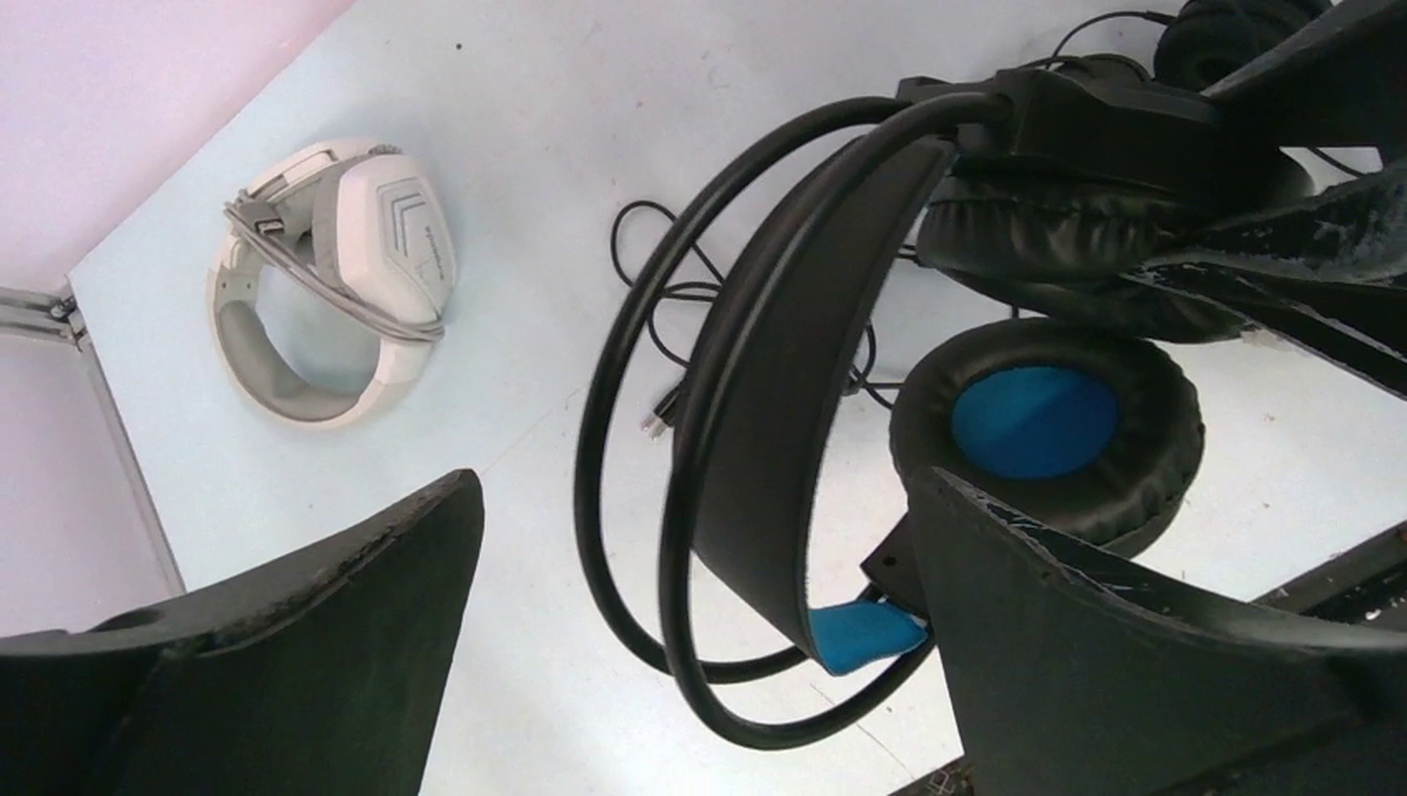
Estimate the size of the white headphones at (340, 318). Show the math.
Real span ≈ 17.6 cm
Edge pixels: (297, 154), (366, 414)
Span in pixels = sqrt((366 - 297)^2 + (414 - 154)^2) = 269 px
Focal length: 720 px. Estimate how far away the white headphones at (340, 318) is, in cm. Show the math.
Distance from the camera = focal length * real span / span in pixels = 720 * 17.6 / 269 = 47.1 cm
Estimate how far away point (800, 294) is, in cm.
15.1
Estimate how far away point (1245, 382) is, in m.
0.372
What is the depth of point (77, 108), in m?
0.548
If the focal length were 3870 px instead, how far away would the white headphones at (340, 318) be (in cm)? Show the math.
Distance from the camera = focal length * real span / span in pixels = 3870 * 17.6 / 269 = 253.2 cm
